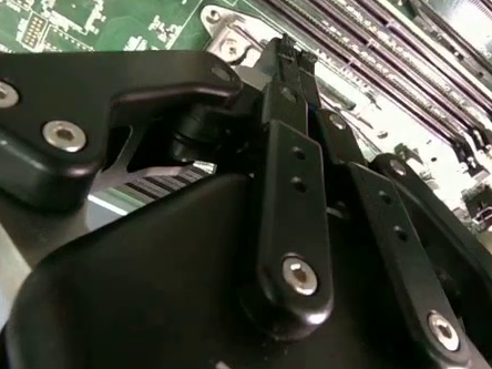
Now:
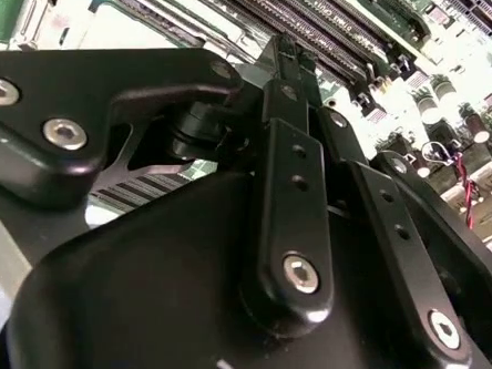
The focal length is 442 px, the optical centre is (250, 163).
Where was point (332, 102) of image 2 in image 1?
[434, 158]
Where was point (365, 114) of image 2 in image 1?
[471, 174]
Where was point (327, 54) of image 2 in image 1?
[439, 121]
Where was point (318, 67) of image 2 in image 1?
[430, 131]
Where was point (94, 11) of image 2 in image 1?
hidden
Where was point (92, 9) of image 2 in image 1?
hidden
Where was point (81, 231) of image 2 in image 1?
on the gripper
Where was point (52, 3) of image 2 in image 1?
hidden
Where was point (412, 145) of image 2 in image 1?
out of view
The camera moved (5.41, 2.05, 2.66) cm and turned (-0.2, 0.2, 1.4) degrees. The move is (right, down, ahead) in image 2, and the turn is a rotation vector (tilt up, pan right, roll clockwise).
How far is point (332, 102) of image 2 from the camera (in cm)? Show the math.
Match in image 1: (434, 158)
Lens distortion: small
With the camera's turn undone = (434, 158) rotated by (0.2, -0.2, -1.4) degrees = (432, 152)
Shift in x = 432 − 332 = 100 px
Pixels from centre = 432 − 250 = 182 px
Depth = (focal length × move right − pixels from centre × move ahead) / shift = (442 × 5.41 − 182 × 2.66) / 100 = (2391.22 − 484.12) / 100 = 1907.1 / 100 = 19.1 cm
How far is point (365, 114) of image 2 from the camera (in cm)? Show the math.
Match in image 1: (471, 174)
Lens distortion: small
With the camera's turn undone = (471, 174) rotated by (0.2, -0.2, -1.4) degrees = (469, 167)
Shift in x = 469 − 365 = 104 px
Pixels from centre = 469 − 250 = 219 px
Depth = (focal length × move right − pixels from centre × move ahead) / shift = (442 × 5.41 − 219 × 2.66) / 104 = (2391.22 − 582.54) / 104 = 1808.68 / 104 = 17.4 cm
